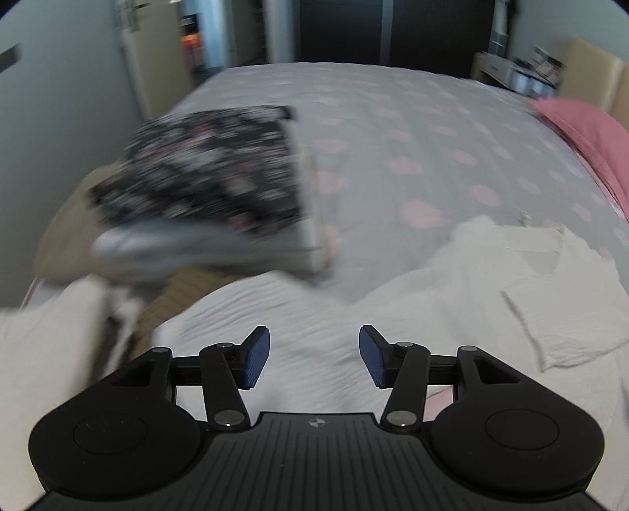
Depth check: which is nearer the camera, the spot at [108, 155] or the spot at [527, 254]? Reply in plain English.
The spot at [108, 155] and the spot at [527, 254] differ in depth, and the closer of them is the spot at [527, 254].
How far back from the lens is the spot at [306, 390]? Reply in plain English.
From the viewpoint of this photo, the spot at [306, 390] is 21.3 cm away.
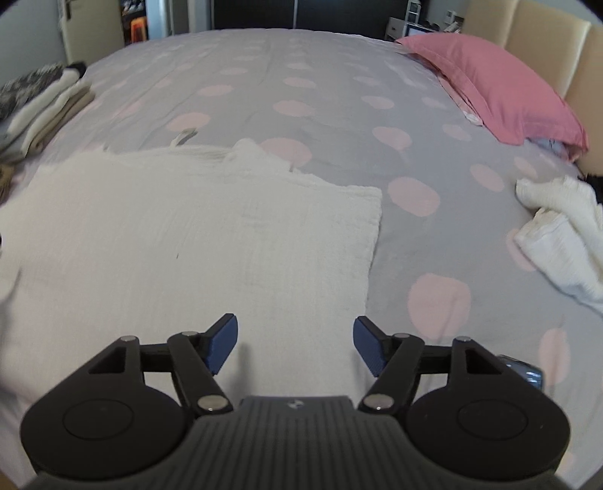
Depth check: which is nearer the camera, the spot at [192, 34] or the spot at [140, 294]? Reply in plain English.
The spot at [192, 34] and the spot at [140, 294] differ in depth, and the closer of them is the spot at [140, 294].
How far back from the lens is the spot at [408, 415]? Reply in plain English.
From the viewpoint of this photo, the spot at [408, 415] is 5.1 cm away.
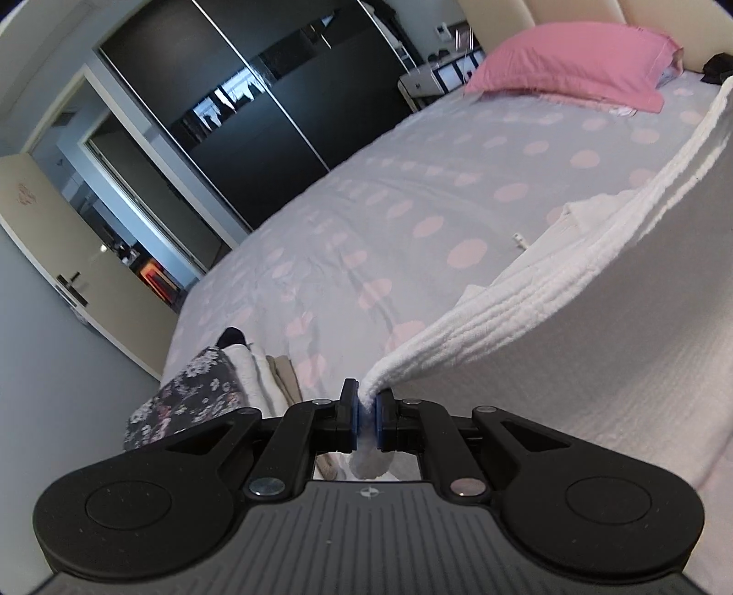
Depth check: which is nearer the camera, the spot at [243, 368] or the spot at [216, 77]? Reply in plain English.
The spot at [243, 368] and the spot at [216, 77] differ in depth, and the closer of them is the spot at [243, 368].
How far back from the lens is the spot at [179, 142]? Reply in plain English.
From the viewpoint of this photo, the spot at [179, 142] is 187.5 cm away.
